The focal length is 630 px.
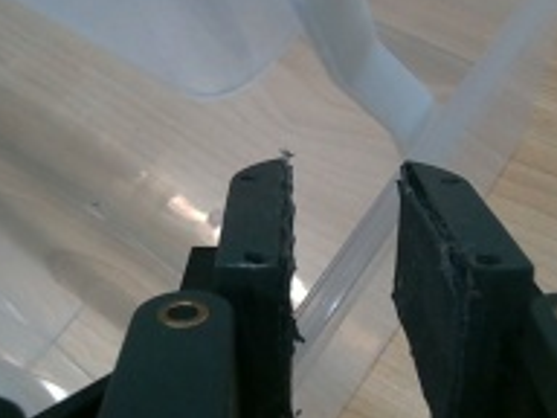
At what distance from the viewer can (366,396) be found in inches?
7.58

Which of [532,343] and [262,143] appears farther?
[262,143]

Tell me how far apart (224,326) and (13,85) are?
246mm

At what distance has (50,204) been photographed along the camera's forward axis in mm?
245

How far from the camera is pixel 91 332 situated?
21.7cm

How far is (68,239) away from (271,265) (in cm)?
17.8

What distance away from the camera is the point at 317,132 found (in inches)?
9.41

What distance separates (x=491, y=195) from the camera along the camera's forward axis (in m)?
0.216

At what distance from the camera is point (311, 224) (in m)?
0.221

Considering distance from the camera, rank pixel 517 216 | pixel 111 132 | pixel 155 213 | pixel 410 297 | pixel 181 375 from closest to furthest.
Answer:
pixel 181 375
pixel 410 297
pixel 517 216
pixel 155 213
pixel 111 132

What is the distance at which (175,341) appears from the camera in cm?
6.8

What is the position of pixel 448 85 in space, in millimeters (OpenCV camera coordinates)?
(65, -47, 238)

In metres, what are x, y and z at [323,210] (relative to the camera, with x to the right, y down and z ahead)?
(0.016, 0.000, 0.224)

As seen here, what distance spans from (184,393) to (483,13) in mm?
235

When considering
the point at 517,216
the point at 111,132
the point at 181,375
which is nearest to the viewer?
the point at 181,375

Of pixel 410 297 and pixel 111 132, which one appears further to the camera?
pixel 111 132

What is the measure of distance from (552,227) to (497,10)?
0.099 meters

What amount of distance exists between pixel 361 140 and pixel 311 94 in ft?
0.098

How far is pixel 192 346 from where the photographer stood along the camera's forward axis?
0.066 meters

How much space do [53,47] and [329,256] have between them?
16.5 centimetres

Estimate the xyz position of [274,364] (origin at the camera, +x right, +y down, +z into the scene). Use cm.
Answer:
(-0.1, 1.9, 7.9)

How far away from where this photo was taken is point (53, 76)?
0.276 meters

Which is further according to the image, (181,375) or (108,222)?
(108,222)
